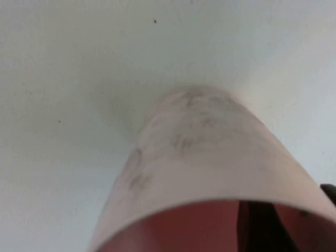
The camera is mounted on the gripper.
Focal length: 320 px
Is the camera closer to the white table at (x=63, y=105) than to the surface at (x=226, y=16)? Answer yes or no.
No
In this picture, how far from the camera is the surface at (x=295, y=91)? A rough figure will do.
0.16 meters from the camera.
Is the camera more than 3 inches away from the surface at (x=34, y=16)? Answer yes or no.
Yes
